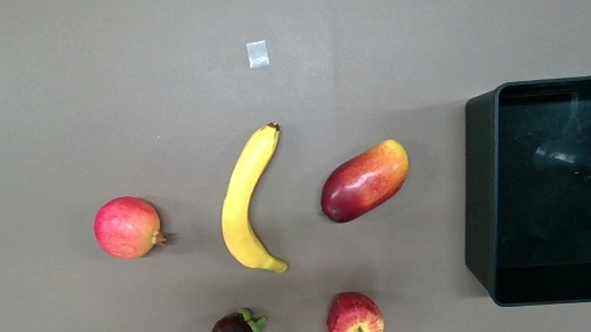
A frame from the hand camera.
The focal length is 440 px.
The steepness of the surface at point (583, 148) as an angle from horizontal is 0°.
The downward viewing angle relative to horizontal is 85°.
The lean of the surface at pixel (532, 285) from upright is 2°.
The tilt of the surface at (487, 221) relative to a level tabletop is 87°.
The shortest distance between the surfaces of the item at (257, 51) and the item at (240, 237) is 7 centimetres.
